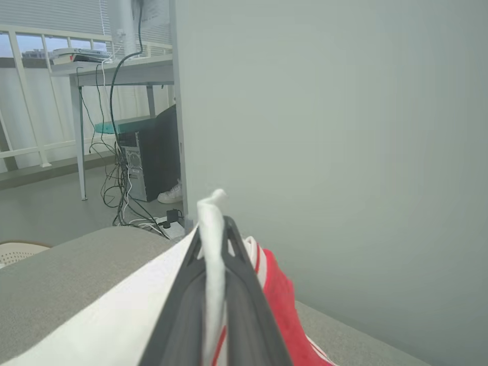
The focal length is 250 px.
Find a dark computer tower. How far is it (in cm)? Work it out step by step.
Location: (148, 138)
Opposite edges: (146, 118), (161, 192)
Size in the image = √((161 - 146)² + (192 - 118)²) = 76 px
Actual size ≈ 39.6 cm
Depth = focal length × actual size / size in the image = 250 × 39.6 / 76 = 130.3 cm
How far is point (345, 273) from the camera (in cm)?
55.2
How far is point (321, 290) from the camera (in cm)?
60.0
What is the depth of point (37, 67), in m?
1.517
